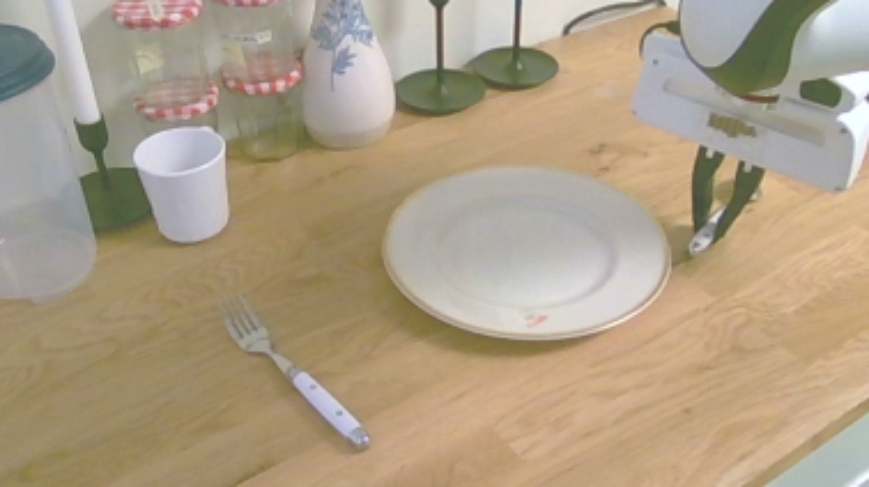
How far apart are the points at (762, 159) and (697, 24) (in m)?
0.219
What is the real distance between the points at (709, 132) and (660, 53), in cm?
7.9
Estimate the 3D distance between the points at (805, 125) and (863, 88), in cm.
5.3
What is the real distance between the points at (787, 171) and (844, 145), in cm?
5.6
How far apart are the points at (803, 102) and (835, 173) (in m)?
0.070
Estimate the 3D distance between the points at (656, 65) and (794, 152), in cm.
13.5
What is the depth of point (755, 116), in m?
0.745
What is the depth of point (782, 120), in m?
0.732
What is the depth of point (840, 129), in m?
0.695
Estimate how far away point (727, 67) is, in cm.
57.3
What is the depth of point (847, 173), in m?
0.714
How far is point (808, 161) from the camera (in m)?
0.733
